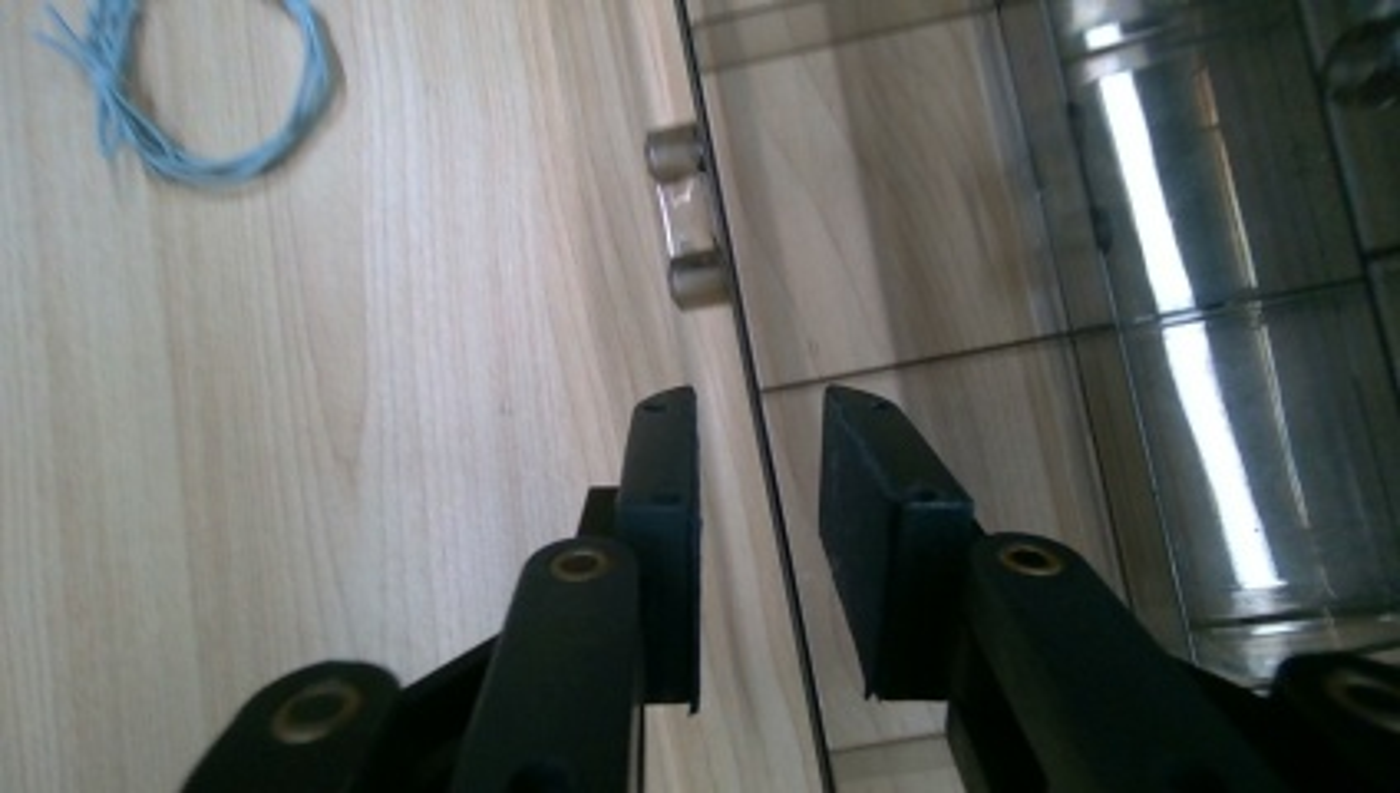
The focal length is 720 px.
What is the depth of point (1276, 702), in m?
0.055
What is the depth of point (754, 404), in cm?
17.4
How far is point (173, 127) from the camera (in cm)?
17.2
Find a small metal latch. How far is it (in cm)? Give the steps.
Pixel: (698, 279)
Endpoints: (671, 131), (703, 306)
Span in pixels = √((703 - 671)² + (306 - 131)²) = 178 px
True span ≈ 4.5 cm
Depth = focal length × true span / span in pixels = 720 × 4.5 / 178 = 18.2 cm
